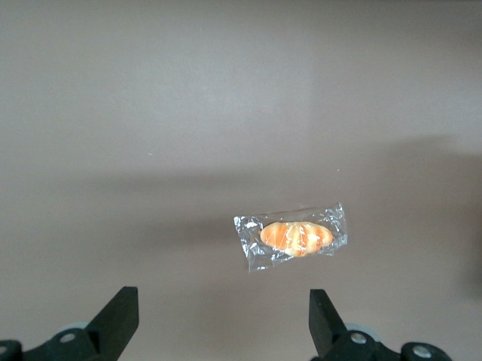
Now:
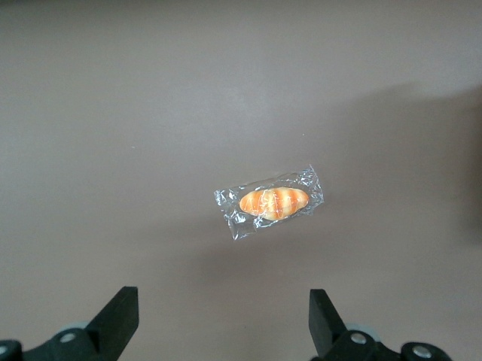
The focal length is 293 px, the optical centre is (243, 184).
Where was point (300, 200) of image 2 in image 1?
[325, 240]
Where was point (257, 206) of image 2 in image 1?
[281, 241]
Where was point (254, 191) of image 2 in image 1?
[278, 223]
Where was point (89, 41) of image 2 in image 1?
[115, 20]
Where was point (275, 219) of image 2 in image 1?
[295, 256]
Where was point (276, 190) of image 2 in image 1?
[303, 226]
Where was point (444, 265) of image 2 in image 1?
[443, 314]
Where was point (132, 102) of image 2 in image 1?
[157, 103]
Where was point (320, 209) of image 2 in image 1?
[341, 250]
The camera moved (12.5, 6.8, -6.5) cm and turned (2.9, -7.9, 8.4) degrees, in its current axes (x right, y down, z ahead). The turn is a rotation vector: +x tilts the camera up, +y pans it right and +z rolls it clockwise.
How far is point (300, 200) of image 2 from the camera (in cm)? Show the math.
Match in image 1: (325, 240)
Lens distortion: small
Corrected for the turn = (325, 240) rotated by (-2.9, 7.9, -8.4) degrees = (381, 242)
Parallax in x = 381 − 300 = 81 px
Pixels from centre = 381 − 243 = 138 px
Depth = (focal length × move right − pixels from centre × move ahead) / parallax = (293 × 12.5 − 138 × (-6.5)) / 81 = (3662.5 − (-897)) / 81 = 4559.5 / 81 = 56.3 cm
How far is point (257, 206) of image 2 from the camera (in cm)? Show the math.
Match in image 1: (281, 241)
Lens distortion: small
Corrected for the turn = (281, 241) rotated by (-2.9, 7.9, -8.4) degrees = (333, 249)
Parallax in x = 333 − 257 = 76 px
Pixels from centre = 333 − 243 = 90 px
Depth = (focal length × move right − pixels from centre × move ahead) / parallax = (293 × 12.5 − 90 × (-6.5)) / 76 = (3662.5 − (-585)) / 76 = 4247.5 / 76 = 55.9 cm
